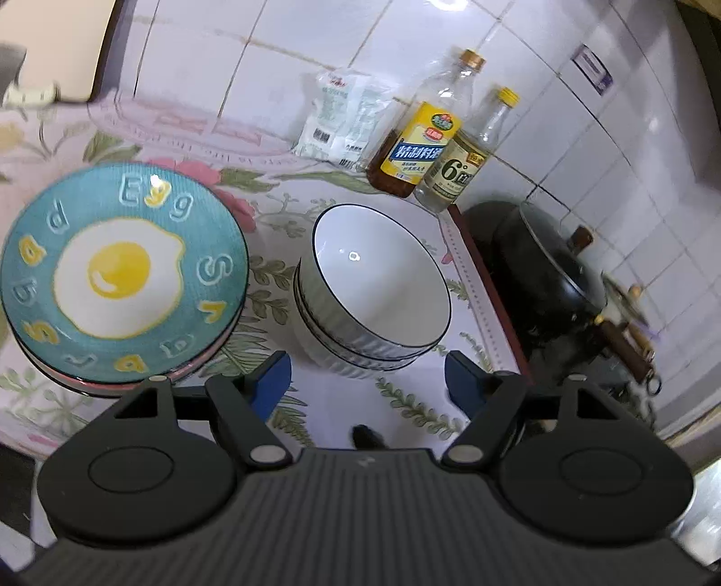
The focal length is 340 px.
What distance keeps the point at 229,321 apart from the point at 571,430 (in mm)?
192

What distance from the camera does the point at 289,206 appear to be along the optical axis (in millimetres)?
378

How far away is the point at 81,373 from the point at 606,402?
22.6 centimetres

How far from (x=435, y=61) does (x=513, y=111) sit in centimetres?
17.1

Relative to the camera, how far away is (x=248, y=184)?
367 millimetres

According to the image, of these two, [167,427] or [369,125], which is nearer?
[167,427]

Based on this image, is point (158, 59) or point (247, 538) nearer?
point (247, 538)

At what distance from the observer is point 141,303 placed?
0.642ft

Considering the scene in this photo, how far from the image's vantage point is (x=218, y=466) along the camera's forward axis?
0.178 feet

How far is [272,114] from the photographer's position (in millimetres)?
445

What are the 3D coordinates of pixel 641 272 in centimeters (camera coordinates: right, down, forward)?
(93.7, -3.6, 85.5)

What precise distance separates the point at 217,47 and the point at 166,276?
34.5 cm

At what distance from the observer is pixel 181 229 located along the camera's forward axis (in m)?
0.247

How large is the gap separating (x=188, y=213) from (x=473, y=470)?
0.275 meters

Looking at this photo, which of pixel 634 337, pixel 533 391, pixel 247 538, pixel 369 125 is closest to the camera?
pixel 247 538

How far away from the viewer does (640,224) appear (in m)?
0.772

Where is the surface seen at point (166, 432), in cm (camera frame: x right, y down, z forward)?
(-4.4, 3.3, 6.1)

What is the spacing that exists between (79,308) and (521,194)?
2.379ft

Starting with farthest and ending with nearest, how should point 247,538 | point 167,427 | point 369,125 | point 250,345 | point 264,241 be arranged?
point 369,125 > point 264,241 > point 250,345 > point 167,427 > point 247,538

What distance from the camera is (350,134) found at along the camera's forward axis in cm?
44.7

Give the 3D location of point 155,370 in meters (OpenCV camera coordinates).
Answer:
(-0.116, 0.049, 0.160)

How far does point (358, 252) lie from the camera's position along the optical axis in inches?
10.43

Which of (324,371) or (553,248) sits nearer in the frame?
(324,371)
